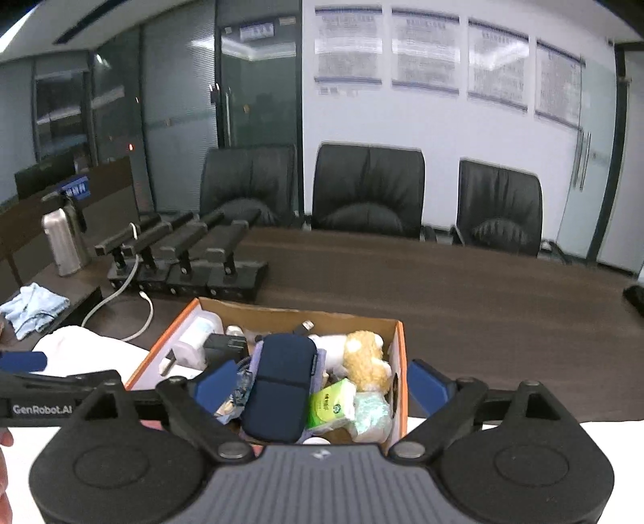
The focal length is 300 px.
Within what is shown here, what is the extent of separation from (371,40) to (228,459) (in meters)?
2.833

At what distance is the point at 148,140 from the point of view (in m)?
2.786

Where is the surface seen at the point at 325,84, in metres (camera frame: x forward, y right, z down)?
(2.168, 0.019, -1.801)

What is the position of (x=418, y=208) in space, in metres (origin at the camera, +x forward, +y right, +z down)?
(1.189, 0.404, -0.347)

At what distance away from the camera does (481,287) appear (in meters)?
0.611

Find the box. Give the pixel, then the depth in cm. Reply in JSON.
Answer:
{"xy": [399, 363], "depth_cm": 35.4}

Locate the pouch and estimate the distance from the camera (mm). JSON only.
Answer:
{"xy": [282, 387], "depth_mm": 327}

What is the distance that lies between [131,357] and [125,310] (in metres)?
0.179

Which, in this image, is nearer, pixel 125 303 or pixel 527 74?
pixel 125 303

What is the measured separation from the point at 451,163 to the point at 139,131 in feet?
11.365

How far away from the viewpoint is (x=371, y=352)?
38.2 cm

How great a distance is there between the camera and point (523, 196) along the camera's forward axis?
117.3 centimetres

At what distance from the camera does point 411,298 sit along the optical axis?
57.8 cm

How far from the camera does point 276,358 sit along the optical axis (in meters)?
0.351

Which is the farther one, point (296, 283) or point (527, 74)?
point (527, 74)

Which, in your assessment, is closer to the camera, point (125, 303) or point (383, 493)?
point (383, 493)

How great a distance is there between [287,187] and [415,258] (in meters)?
0.793

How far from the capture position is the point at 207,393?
10.5 centimetres

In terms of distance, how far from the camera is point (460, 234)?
3.785 ft
